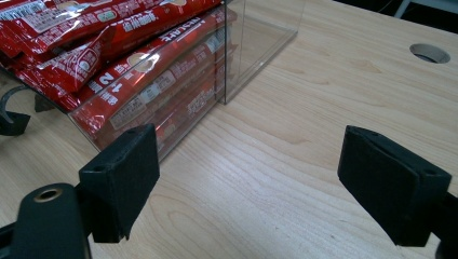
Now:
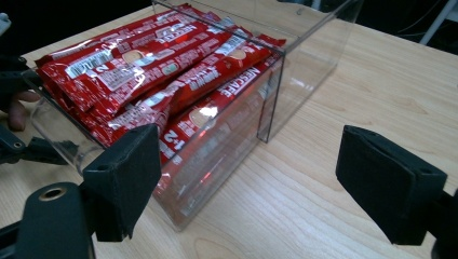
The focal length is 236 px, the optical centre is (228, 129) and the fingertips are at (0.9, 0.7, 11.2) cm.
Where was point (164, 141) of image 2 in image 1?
[99, 83]
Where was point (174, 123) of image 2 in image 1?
[111, 66]
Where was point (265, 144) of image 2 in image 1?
[223, 106]
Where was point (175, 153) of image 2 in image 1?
[111, 95]
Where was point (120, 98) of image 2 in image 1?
[48, 40]
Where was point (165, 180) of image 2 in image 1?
[100, 120]
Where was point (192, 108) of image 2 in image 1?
[131, 53]
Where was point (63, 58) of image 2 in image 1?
out of view
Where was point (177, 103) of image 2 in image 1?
[110, 44]
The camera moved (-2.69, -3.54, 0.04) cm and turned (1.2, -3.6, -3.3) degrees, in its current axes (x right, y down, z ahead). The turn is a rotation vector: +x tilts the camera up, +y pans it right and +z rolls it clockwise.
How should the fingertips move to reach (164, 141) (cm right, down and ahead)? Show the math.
Same point in image 1: (99, 83)
Lens distortion: small
Corrected for the turn = (99, 83) rotated by (-1.2, 3.6, 3.3) degrees = (121, 83)
Parallax in y = 83 − 141 = -58 px
Pixels from centre = 83 − 129 = -46 px
Depth = (focal length × move down − pixels from centre × move ahead) ÷ parallax = (236 × (-3.54) − (-46) × 0.04) ÷ (-58) = (-835.44 − (-1.84)) ÷ (-58) = -833.6 ÷ (-58) = 14.4 cm
Right of the camera = (x − centre x) × depth ÷ focal length = (164 − 228) × 14.4 ÷ 236 = -3.9 cm
Down from the camera = (y − centre y) × depth ÷ focal length = (141 − 129) × 14.4 ÷ 236 = 0.7 cm
From the fingertips = (right, down, depth) − fingertips = (-3.9, 0.7, 14.4) − (0.9, 0.7, 11.2) = (-4.8, 0.0, 3.2) cm
Would the fingertips close on that exact spot? no
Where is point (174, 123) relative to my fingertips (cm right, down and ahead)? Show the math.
Same point in image 1: (111, 66)
Lens distortion: small
Corrected for the turn = (111, 66) rotated by (-1.2, 3.6, 3.3) degrees = (133, 67)
Parallax in y = 67 − 123 = -56 px
Pixels from centre = 67 − 129 = -62 px
Depth = (focal length × move down − pixels from centre × move ahead) ÷ parallax = (236 × (-3.54) − (-62) × 0.04) ÷ (-56) = (-835.44 − (-2.48)) ÷ (-56) = -832.96 ÷ (-56) = 14.9 cm
Right of the camera = (x − centre x) × depth ÷ focal length = (174 − 228) × 14.9 ÷ 236 = -3.4 cm
Down from the camera = (y − centre y) × depth ÷ focal length = (123 − 129) × 14.9 ÷ 236 = -0.4 cm
From the fingertips = (right, down, depth) − fingertips = (-3.4, -0.4, 14.9) − (0.9, 0.7, 11.2) = (-4.3, -1.1, 3.7) cm
Would the fingertips close on that exact spot? no
